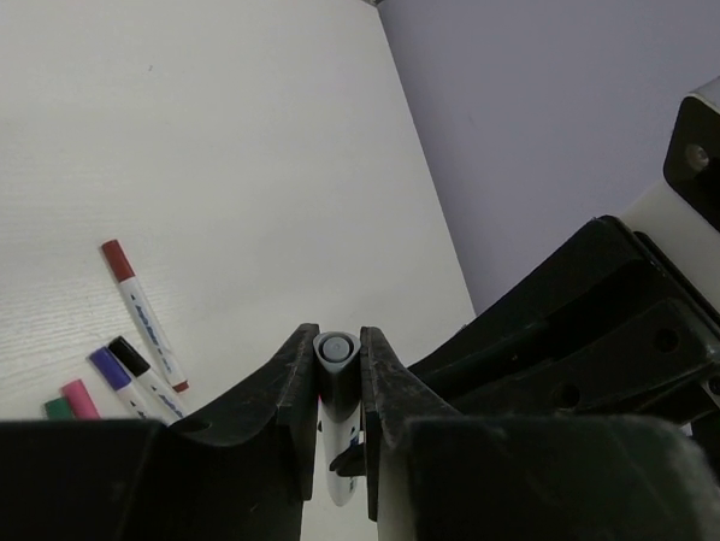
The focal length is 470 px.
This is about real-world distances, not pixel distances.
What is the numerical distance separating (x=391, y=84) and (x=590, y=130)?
0.992 feet

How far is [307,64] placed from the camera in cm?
59.2

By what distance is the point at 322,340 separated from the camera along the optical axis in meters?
0.123

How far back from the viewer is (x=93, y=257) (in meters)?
0.331

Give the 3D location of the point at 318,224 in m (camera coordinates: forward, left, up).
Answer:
(0.524, 0.046, 0.050)

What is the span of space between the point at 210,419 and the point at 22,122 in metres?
0.345

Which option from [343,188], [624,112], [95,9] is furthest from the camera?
[624,112]

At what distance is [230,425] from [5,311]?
0.289m

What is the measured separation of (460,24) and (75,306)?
0.696 meters

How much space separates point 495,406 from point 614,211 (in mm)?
610

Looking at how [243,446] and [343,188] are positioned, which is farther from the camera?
[343,188]

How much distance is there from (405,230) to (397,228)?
0.019 metres

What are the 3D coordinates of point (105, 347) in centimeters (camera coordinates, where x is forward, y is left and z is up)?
(31.7, 17.4, -5.3)

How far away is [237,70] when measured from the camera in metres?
0.495

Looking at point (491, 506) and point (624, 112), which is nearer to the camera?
point (491, 506)

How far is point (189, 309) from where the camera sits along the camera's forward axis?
37.8 centimetres

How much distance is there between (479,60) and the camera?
0.741 m

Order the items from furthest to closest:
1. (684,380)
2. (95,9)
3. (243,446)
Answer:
1. (95,9)
2. (684,380)
3. (243,446)

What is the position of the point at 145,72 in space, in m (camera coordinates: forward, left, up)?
(0.407, 0.186, 0.170)

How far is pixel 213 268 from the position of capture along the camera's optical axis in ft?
1.331

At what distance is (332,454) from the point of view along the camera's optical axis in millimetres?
159

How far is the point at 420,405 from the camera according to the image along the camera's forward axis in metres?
0.082

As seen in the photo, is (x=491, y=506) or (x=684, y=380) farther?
(x=684, y=380)
